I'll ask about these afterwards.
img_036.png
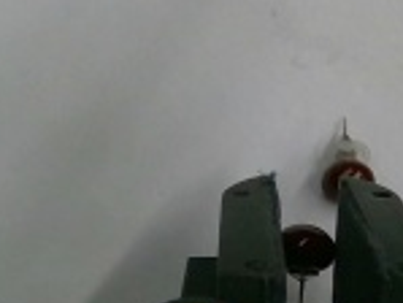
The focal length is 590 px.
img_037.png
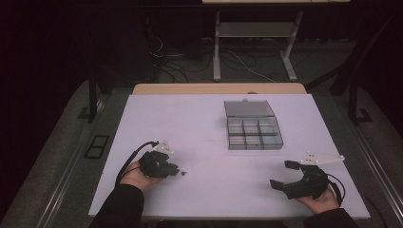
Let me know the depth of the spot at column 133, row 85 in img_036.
14.5 centimetres
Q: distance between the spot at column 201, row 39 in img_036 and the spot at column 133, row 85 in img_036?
2.1 centimetres
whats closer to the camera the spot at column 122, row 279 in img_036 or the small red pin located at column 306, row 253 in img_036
the small red pin located at column 306, row 253 in img_036
